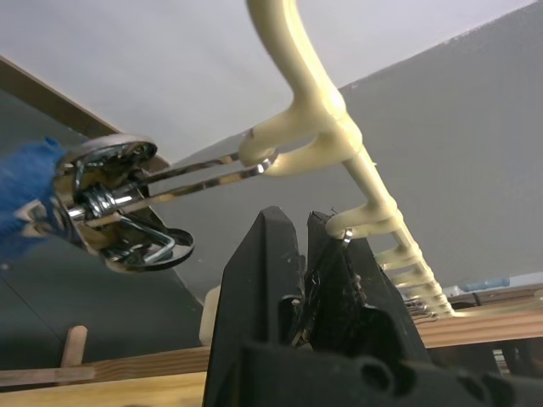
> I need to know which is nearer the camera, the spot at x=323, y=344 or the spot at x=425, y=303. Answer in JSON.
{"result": "spot at x=323, y=344"}
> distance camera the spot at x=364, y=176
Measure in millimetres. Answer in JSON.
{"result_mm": 74}
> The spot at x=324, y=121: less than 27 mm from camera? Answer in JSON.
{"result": false}
